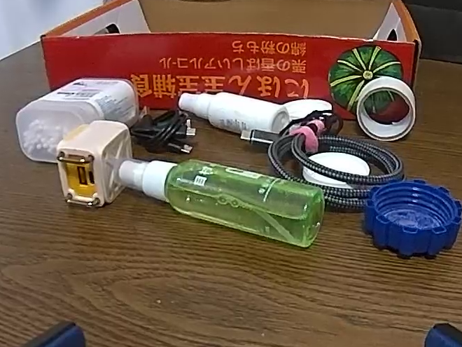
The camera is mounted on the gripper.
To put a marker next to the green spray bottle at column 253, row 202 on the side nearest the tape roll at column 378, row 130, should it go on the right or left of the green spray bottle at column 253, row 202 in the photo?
Right.
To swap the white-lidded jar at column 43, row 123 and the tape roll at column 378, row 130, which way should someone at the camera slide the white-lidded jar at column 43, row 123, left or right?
Right.
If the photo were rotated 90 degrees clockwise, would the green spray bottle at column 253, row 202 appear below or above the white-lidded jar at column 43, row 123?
Below.
